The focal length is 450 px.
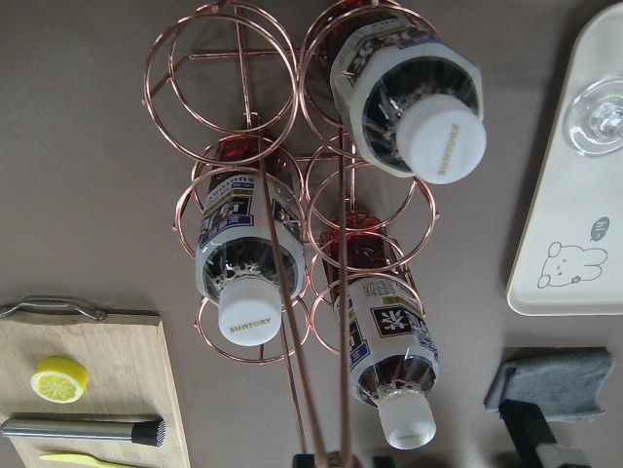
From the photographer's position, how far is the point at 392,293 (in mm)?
332

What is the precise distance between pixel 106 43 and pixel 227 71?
0.305ft

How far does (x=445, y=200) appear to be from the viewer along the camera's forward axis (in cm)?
42.4

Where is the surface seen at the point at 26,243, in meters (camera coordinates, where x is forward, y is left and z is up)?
(0.449, 0.284, -0.007)

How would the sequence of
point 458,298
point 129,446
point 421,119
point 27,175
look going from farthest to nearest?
point 129,446 → point 458,298 → point 27,175 → point 421,119

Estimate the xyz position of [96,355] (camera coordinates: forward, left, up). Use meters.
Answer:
(0.504, 0.240, -0.132)

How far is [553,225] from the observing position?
43.7 cm

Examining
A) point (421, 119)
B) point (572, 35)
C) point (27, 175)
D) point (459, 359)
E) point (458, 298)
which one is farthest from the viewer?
point (459, 359)

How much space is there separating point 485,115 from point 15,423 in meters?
0.625

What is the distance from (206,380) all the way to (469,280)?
0.338 metres

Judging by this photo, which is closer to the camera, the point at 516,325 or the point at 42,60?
the point at 42,60

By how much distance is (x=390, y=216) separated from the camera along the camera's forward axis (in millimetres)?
425

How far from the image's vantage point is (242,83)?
36.3 cm

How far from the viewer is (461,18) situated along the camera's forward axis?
0.337m

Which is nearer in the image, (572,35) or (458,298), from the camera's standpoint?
(572,35)

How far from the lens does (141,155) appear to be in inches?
15.67

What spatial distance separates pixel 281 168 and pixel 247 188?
0.079 m

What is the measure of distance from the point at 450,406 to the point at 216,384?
0.305 metres

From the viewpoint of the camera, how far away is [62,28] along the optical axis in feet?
1.116

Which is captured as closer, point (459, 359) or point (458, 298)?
point (458, 298)

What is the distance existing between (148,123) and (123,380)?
0.312 meters

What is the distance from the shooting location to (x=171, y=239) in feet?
1.469

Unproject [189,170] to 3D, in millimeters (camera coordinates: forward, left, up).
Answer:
(406, 110, 60)
